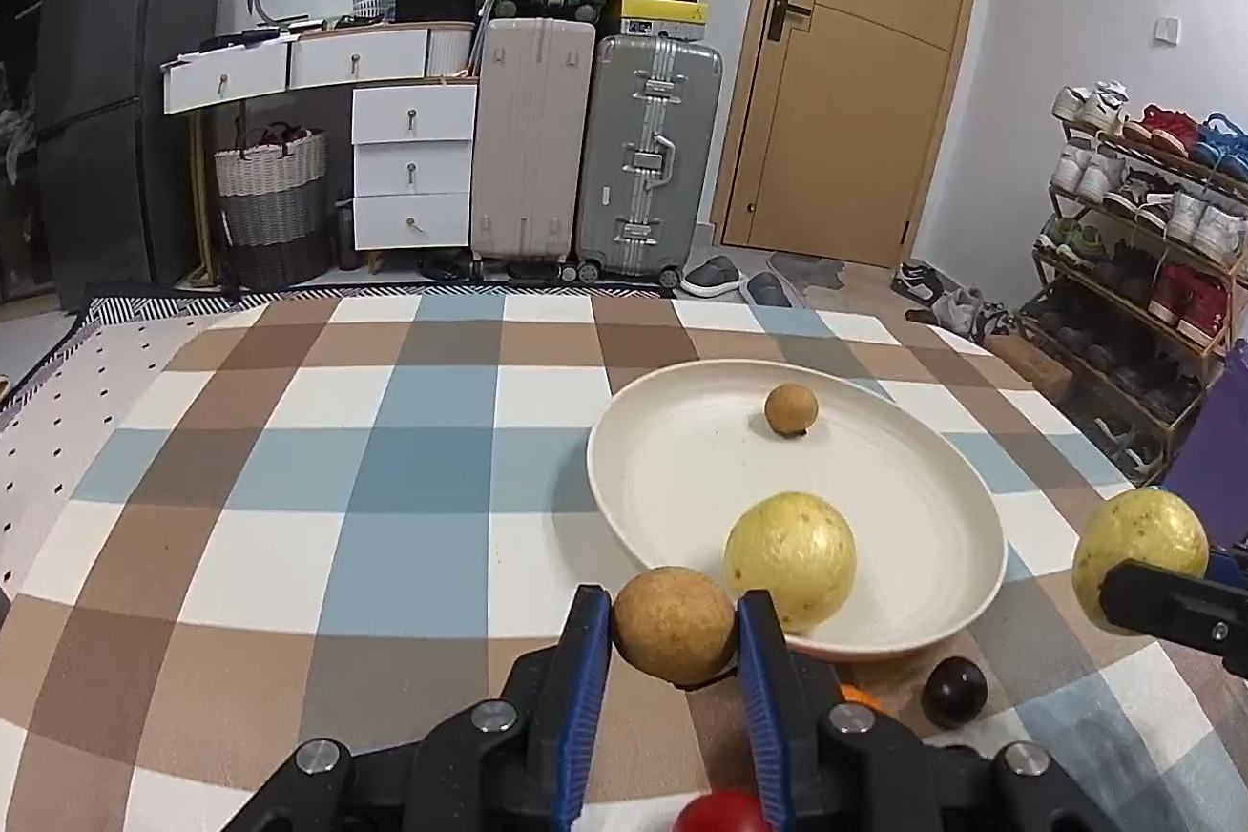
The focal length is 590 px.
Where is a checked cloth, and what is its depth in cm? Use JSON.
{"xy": [308, 505], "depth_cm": 22.5}
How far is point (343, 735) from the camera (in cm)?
15.0
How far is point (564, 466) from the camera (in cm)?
27.7
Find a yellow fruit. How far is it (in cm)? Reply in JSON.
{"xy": [790, 559], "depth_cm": 18.7}
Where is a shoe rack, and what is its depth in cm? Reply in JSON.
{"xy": [1148, 257], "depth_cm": 113.5}
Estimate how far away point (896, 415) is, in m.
0.32
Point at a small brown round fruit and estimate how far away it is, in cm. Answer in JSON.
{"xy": [673, 624], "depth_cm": 11.5}
